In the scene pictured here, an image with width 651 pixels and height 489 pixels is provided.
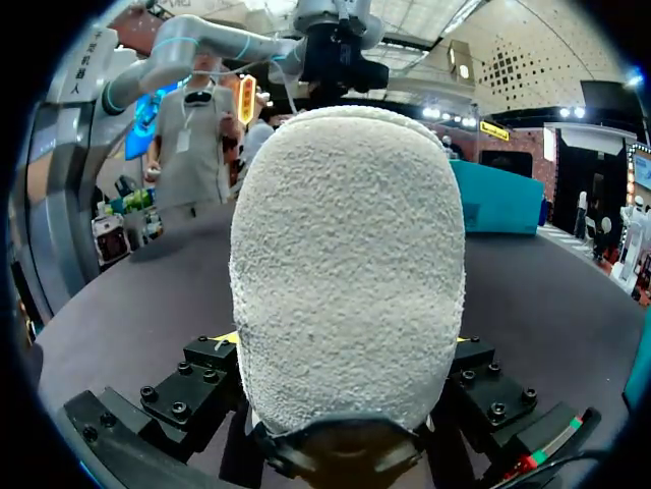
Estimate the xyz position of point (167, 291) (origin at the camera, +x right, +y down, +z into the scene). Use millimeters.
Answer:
(-193, 46, 179)

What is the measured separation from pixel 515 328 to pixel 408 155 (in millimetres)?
181

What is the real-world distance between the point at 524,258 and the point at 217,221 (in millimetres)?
656

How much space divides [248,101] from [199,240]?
528.2cm

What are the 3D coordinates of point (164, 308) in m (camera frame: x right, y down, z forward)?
(-0.173, 0.057, 0.153)

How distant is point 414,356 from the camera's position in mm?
50

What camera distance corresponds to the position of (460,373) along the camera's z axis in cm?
6.1

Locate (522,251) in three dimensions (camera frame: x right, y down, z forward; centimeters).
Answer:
(33.7, 0.1, 29.0)

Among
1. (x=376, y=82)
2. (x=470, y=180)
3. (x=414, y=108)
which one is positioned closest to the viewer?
(x=376, y=82)

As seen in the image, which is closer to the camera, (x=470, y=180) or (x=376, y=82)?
(x=376, y=82)

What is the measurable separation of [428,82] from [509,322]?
689.2 cm

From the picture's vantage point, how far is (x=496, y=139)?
4.268 meters

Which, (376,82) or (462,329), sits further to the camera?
(376,82)

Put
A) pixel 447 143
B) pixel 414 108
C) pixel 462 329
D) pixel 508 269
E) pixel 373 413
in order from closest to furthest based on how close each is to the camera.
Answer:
pixel 373 413 < pixel 462 329 < pixel 508 269 < pixel 447 143 < pixel 414 108

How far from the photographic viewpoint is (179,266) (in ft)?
0.782

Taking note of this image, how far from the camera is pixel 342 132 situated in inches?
2.13

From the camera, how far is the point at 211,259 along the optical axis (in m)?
0.264

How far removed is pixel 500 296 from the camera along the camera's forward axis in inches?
6.93

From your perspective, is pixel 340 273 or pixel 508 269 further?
pixel 508 269

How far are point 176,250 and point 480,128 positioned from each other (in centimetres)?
657.2

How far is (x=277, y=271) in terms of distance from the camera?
0.180ft

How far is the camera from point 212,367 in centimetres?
6.2

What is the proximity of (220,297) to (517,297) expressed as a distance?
309 millimetres
